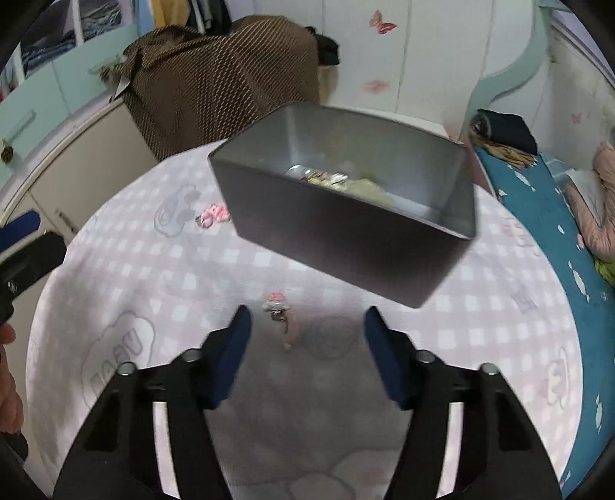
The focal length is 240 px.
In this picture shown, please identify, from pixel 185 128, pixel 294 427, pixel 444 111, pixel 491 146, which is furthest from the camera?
pixel 444 111

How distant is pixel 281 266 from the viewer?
15.6cm

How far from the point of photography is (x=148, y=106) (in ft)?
1.74

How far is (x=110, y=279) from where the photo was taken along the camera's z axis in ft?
0.50

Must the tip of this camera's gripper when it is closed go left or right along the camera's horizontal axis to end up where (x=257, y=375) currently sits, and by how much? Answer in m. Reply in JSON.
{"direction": "left", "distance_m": 0.028}

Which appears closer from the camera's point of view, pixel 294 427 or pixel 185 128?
pixel 294 427

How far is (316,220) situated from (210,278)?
8.7 cm

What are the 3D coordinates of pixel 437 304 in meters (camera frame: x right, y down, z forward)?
(0.084, 0.034, 0.133)

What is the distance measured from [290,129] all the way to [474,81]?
122.2 centimetres

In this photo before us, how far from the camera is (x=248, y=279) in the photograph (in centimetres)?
15.1

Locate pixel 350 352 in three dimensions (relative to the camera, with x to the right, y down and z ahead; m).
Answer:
(0.024, 0.056, 0.121)

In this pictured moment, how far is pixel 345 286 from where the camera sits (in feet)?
0.48

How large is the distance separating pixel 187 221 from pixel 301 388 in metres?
0.16

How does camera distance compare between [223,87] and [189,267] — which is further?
[223,87]

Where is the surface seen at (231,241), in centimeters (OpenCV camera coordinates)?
(-5.6, -0.7, 17.1)

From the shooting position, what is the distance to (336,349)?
0.403 feet

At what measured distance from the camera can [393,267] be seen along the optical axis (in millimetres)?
113

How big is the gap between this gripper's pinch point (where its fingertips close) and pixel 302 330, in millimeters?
10

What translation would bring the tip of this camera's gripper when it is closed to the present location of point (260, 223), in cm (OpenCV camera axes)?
(-2.9, -5.3, 1.3)

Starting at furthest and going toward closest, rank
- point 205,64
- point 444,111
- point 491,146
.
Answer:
point 444,111 → point 491,146 → point 205,64

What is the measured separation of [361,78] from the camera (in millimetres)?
937

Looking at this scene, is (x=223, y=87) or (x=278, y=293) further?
(x=223, y=87)

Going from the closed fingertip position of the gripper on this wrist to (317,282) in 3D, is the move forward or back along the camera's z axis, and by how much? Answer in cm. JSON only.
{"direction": "forward", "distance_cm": 1.9}

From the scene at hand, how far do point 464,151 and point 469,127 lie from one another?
1157mm

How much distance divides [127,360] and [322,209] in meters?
0.16

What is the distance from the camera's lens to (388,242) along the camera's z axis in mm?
102

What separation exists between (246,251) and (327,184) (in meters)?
0.08
